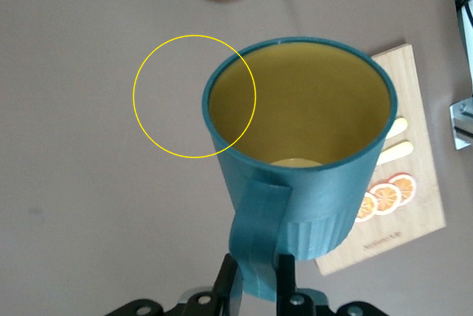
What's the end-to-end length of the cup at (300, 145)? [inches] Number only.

4.2

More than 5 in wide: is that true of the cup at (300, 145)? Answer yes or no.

no

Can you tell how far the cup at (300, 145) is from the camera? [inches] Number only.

8.5

